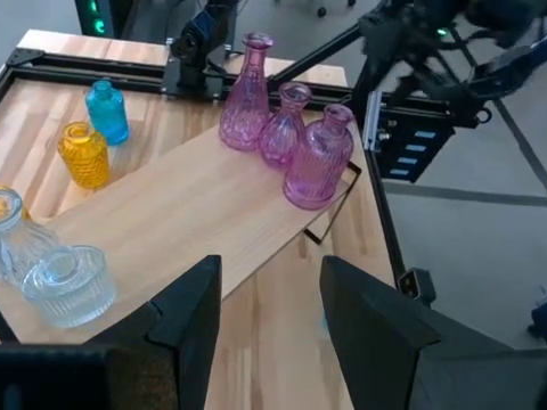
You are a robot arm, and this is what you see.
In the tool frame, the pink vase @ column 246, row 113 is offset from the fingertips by 7 millimetres to the left, 8 millimetres up and 390 millimetres forward.
